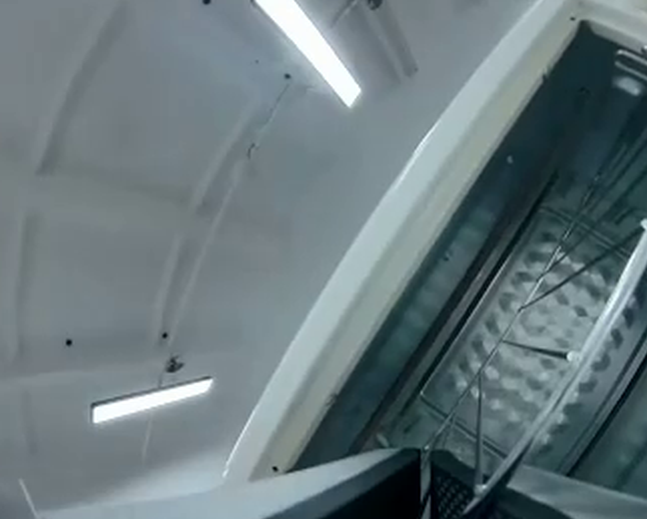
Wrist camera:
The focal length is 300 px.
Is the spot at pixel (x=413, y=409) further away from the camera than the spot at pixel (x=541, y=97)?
yes
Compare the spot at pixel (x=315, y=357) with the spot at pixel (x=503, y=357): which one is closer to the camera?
the spot at pixel (x=315, y=357)
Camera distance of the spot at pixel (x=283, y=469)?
141 mm
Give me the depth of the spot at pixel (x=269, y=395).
146 mm
